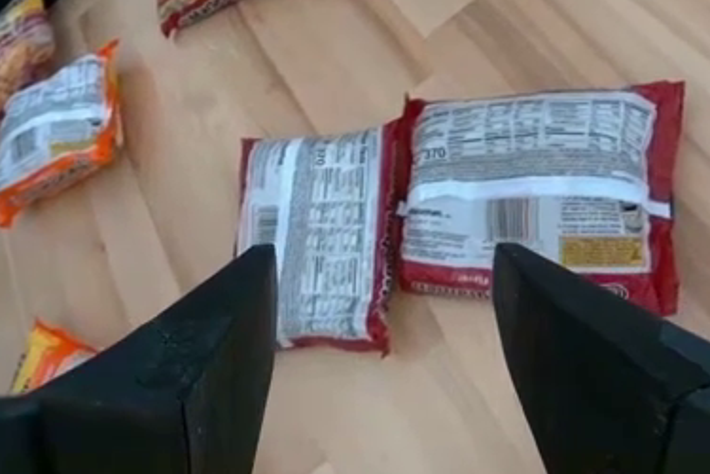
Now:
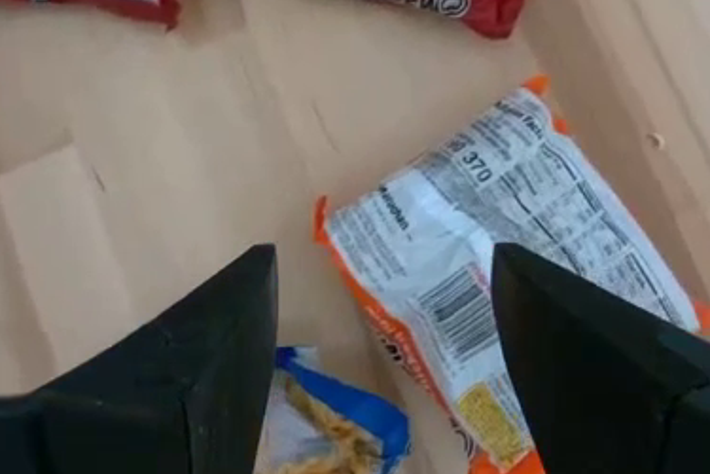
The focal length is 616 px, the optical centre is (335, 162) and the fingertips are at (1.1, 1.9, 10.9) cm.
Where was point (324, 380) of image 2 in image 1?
out of view
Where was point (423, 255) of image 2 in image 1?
out of view
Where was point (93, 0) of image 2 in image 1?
[325, 343]
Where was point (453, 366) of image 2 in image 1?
out of view
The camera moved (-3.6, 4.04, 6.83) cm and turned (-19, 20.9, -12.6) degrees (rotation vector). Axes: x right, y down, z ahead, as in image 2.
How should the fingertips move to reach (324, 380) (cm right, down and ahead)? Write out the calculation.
In image 1: out of view, so can't triangulate
Depth ≈ 24.2 cm
Right of the camera = (x − centre x) × depth / focal length = (324 − 335) × 24.2 / 616 = -0.4 cm
Down from the camera = (y − centre y) × depth / focal length = (380 − 162) × 24.2 / 616 = 8.6 cm
Offset = (right, down, depth) − fingertips = (-0.4, 8.6, 24.2) − (1.1, 1.9, 10.9) = (-1.5, 6.7, 13.3) cm
Between the fingers? no
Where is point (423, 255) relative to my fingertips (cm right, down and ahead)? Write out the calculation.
In image 1: out of view, so can't triangulate
Depth ≈ 22.8 cm
Right of the camera = (x − centre x) × depth / focal length = (423 − 335) × 22.8 / 616 = 3.3 cm
Down from the camera = (y − centre y) × depth / focal length = (255 − 162) × 22.8 / 616 = 3.4 cm
Offset = (right, down, depth) − fingertips = (3.3, 3.4, 22.8) − (1.1, 1.9, 10.9) = (2.2, 1.5, 11.9) cm
Between the fingers? no
